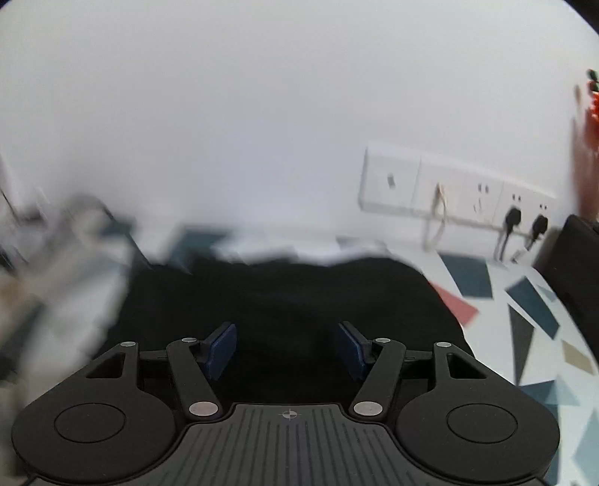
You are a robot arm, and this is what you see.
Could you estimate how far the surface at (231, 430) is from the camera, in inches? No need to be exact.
2 inches

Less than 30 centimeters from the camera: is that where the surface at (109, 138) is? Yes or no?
no

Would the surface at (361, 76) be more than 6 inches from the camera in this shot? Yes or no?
yes

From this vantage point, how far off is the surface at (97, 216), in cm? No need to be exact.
44 centimeters

